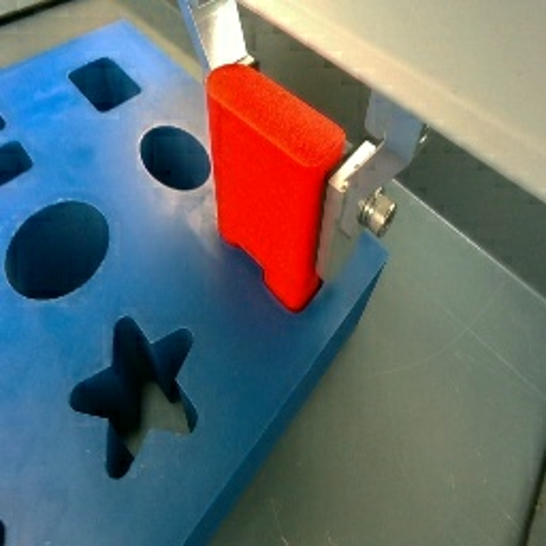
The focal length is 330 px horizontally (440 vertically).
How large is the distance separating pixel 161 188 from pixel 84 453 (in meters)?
0.10

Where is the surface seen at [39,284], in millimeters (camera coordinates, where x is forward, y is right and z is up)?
(167, -115, -4)

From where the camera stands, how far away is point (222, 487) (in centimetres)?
11.0

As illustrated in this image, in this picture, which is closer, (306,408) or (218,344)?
(218,344)

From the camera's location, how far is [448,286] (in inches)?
8.68

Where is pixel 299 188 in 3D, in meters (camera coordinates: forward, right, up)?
(0.104, 0.010, 0.020)

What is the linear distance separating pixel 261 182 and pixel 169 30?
294 mm

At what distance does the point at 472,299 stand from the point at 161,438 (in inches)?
7.95

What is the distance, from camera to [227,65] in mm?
119

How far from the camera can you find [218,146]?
121 millimetres

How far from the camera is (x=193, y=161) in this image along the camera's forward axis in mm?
203

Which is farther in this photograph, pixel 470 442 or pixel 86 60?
pixel 86 60

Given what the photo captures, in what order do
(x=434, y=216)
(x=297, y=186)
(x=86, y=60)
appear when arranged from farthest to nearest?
(x=434, y=216), (x=86, y=60), (x=297, y=186)

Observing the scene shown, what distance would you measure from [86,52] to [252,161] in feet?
0.59

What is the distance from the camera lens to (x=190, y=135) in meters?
0.19

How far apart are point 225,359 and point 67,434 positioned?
5.7 centimetres

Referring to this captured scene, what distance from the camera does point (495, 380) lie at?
193mm

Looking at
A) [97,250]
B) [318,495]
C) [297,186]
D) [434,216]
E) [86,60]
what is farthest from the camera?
[434,216]

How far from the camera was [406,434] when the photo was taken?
17.5 centimetres

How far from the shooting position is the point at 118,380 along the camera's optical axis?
13.3 centimetres

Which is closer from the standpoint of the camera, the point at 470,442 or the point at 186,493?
the point at 186,493

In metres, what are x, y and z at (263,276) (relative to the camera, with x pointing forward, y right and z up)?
(0.149, -0.001, -0.001)

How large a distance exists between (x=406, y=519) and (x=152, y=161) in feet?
0.66
